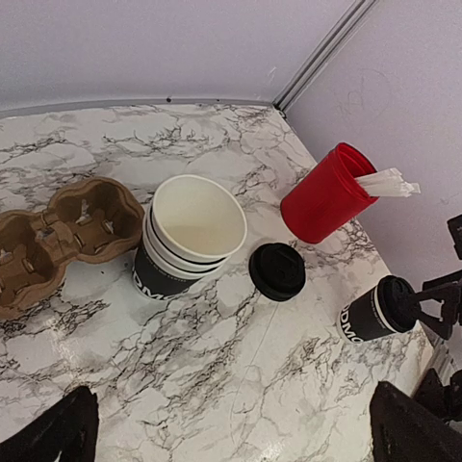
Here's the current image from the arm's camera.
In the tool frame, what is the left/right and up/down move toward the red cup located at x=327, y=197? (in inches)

right 5.8, then down 2.3

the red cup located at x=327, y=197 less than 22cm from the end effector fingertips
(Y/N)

N

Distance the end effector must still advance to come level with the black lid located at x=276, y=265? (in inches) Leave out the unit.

13.4

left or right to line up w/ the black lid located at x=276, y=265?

right

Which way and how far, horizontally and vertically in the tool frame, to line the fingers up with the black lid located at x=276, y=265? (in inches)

right 2.5, then down 5.6

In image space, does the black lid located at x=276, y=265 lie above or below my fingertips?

above

